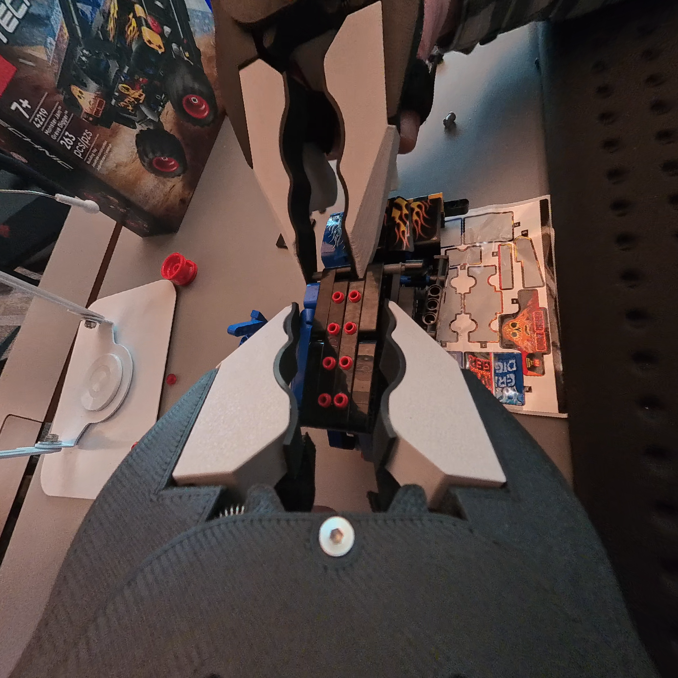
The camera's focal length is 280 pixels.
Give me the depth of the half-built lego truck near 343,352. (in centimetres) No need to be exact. Somewhere near 13 centimetres.
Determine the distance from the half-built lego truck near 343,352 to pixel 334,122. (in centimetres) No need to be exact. roughly 13 centimetres
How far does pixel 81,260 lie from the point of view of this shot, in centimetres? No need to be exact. The camera is 42 centimetres from pixel 81,260.
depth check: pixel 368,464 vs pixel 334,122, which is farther Pixel 368,464 is the farther one.
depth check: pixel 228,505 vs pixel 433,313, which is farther Pixel 433,313 sits farther back.
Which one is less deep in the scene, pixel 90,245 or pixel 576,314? Looks like pixel 576,314.
